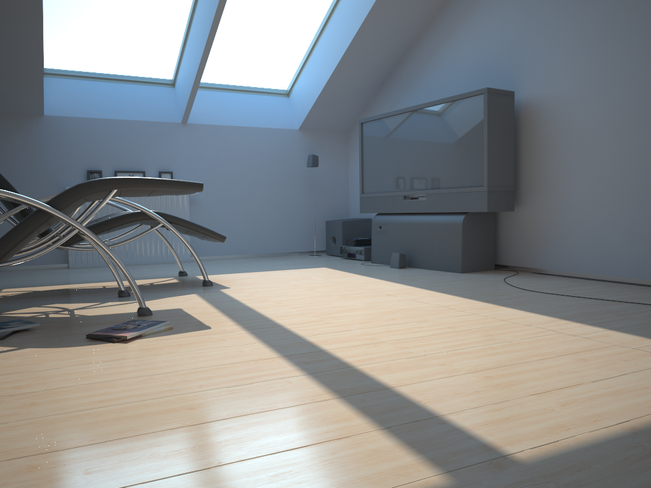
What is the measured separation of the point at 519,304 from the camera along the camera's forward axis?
10.0ft

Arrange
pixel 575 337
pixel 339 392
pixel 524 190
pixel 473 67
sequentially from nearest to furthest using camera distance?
pixel 339 392, pixel 575 337, pixel 524 190, pixel 473 67

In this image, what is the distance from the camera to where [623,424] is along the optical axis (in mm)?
1343

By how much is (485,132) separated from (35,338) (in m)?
3.38

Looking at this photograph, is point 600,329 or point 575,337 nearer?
point 575,337

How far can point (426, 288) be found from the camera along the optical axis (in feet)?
12.3

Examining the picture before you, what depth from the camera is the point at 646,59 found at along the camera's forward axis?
142 inches

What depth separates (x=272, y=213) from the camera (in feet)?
21.7

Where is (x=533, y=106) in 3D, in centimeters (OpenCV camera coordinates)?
(163, -108, 443)

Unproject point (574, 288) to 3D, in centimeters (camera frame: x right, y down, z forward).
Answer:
(159, 29, 359)

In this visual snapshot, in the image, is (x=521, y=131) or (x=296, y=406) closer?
(x=296, y=406)

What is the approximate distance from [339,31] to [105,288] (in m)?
3.47

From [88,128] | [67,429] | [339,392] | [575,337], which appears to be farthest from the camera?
[88,128]

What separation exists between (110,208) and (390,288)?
331 centimetres

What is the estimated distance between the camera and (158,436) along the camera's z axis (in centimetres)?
131

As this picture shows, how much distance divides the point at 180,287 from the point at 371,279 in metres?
1.39

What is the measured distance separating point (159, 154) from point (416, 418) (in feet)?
17.1

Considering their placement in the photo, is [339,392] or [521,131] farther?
[521,131]

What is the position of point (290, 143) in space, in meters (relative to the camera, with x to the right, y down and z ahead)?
(-0.41, -1.20, 6.69)

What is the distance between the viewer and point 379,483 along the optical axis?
1.07 m

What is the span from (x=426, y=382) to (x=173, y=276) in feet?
11.1

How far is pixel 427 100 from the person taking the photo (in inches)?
221

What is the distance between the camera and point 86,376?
1.82 meters
